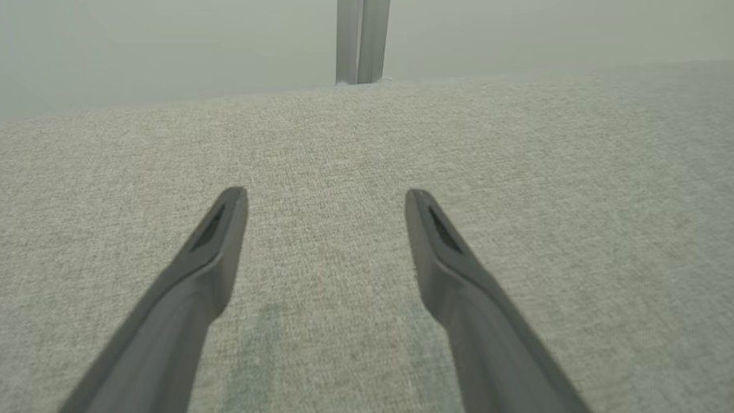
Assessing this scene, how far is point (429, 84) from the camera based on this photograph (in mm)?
296

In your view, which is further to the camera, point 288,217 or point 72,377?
point 288,217

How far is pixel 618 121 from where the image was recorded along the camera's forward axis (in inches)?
9.83

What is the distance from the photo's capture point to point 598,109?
26.6cm

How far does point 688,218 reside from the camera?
0.18m

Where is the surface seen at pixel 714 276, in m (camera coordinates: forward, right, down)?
(0.156, 0.125, 0.025)

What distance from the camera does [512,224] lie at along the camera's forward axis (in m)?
0.17

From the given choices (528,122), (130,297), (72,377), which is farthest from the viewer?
(528,122)

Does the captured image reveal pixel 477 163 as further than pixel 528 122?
No

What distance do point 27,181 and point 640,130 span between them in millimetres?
334

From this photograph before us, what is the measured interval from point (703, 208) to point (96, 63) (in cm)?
60.9

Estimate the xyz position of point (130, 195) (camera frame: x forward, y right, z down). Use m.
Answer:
(0.166, -0.107, -0.005)

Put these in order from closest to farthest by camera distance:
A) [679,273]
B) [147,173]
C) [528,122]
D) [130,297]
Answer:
[130,297]
[679,273]
[147,173]
[528,122]

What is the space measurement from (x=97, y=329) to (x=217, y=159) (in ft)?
0.33

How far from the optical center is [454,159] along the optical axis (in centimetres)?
20.5

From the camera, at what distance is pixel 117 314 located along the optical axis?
0.397 ft

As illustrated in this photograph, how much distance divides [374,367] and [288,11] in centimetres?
51.1

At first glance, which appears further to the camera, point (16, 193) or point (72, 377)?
point (16, 193)

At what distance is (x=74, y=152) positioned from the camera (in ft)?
0.63

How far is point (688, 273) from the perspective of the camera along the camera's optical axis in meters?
0.16

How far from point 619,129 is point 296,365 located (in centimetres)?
22.8

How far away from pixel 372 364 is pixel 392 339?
0.01 metres

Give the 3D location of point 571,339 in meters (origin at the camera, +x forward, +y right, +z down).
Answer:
(0.131, 0.062, 0.041)
